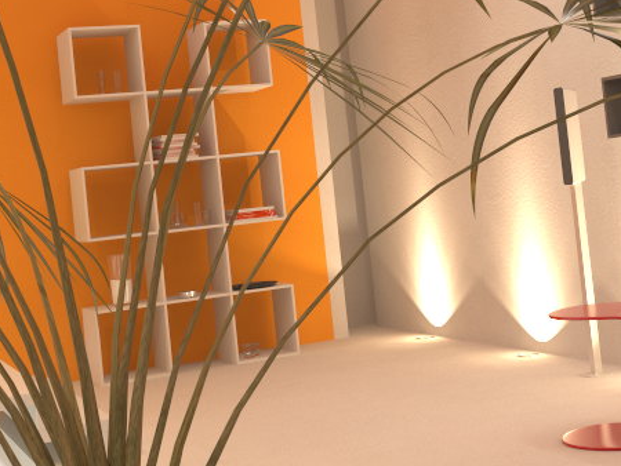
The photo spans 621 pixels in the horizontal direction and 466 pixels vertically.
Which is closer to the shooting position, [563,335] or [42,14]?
[563,335]

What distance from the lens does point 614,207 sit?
223 inches

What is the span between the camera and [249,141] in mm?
7614

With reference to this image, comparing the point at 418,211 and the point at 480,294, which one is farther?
the point at 418,211

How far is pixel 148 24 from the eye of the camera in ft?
24.2

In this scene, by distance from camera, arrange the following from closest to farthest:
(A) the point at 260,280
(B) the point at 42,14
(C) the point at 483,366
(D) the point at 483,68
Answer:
(C) the point at 483,366 → (D) the point at 483,68 → (B) the point at 42,14 → (A) the point at 260,280

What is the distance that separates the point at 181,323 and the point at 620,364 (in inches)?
110

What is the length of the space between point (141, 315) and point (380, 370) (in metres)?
1.68

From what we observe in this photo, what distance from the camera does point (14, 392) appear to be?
1938mm

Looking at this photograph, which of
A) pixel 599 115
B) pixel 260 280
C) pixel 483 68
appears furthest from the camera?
pixel 260 280

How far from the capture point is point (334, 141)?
330 inches

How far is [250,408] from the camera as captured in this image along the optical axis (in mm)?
5700

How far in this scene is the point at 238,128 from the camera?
24.9 ft

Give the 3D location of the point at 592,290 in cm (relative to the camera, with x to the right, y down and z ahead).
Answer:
(128, 26, 558)

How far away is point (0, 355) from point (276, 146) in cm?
206

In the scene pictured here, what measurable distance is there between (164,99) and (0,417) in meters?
2.18

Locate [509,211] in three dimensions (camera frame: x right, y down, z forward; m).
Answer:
(1.07, -0.12, 6.52)

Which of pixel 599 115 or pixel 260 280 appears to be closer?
pixel 599 115

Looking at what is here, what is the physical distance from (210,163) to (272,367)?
4.14 feet

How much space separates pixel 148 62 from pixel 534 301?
8.98 feet

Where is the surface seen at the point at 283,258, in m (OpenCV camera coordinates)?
(-0.17, 0.16, 7.70)

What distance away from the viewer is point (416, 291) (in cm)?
767

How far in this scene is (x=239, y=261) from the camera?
759cm
